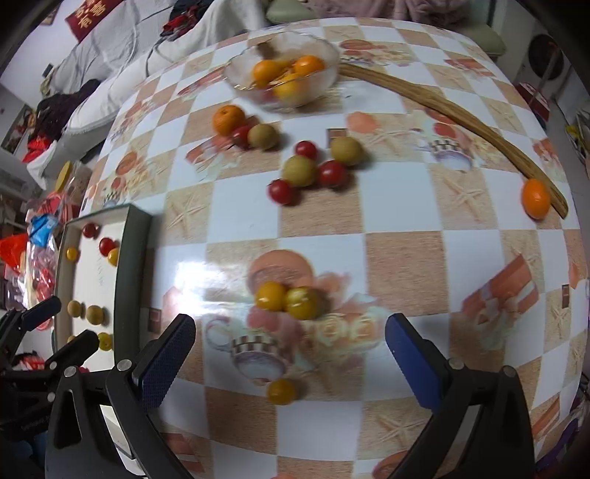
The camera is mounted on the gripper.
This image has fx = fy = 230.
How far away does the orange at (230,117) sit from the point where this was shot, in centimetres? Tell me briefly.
The estimated depth of the orange at (230,117) from the camera is 19.0 cm.
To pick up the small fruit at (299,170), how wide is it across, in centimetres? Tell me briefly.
The physical width of the small fruit at (299,170) comes out to 2.7 cm.
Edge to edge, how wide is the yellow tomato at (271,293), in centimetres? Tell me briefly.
In reality, the yellow tomato at (271,293) is 2.0 cm wide.
